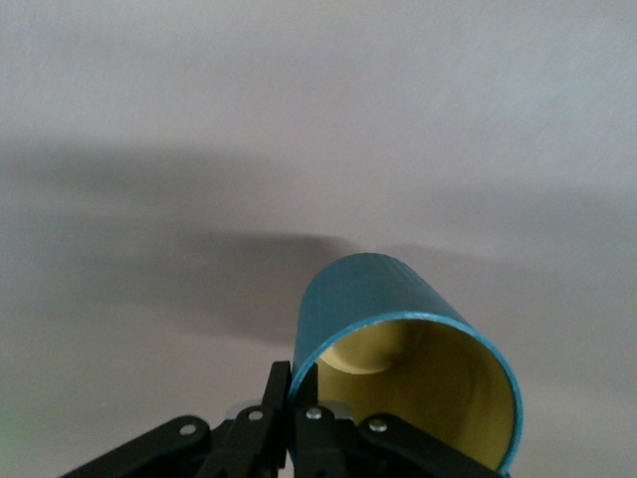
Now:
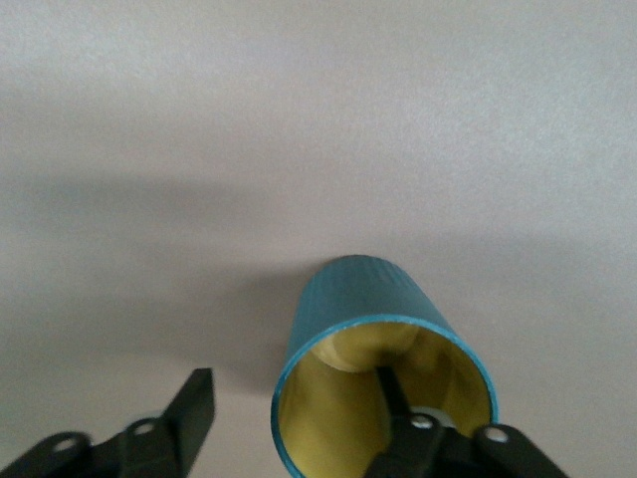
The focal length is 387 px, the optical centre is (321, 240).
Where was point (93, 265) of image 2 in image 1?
[85, 273]
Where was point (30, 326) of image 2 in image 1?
[46, 319]
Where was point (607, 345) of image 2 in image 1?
[487, 314]
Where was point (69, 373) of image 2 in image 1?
[79, 352]
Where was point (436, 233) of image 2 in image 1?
[340, 236]
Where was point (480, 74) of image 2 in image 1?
[360, 111]
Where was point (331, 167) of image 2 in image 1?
[252, 191]
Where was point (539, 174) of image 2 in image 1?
[418, 185]
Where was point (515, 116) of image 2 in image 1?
[393, 141]
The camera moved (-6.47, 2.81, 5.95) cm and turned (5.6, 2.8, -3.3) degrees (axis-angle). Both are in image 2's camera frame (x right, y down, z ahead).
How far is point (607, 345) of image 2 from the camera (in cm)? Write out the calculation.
Same point in image 1: (487, 314)
Lens distortion: small
Corrected for the turn = (487, 314) rotated by (-5.6, -2.8, 3.3) degrees = (463, 361)
Disparity in x = 463 − 607 = -144 px
Pixels from centre = 463 − 321 = 142 px
Depth = (focal length × move right − pixels from centre × move ahead) ÷ disparity = (387 × (-6.47) − 142 × 5.95) ÷ (-144) = (-2503.89 − 844.9) ÷ (-144) = -3348.79 ÷ (-144) = 23.3 cm
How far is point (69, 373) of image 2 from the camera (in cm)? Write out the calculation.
Same point in image 1: (79, 352)
Lens distortion: small
Corrected for the turn = (79, 352) rotated by (-5.6, -2.8, 3.3) degrees = (35, 383)
Disparity in x = 35 − 69 = -34 px
Pixels from centre = 35 − 321 = -286 px
Depth = (focal length × move right − pixels from centre × move ahead) ÷ disparity = (387 × (-6.47) − (-286) × 5.95) ÷ (-34) = (-2503.89 − (-1701.7)) ÷ (-34) = -802.19 ÷ (-34) = 23.6 cm
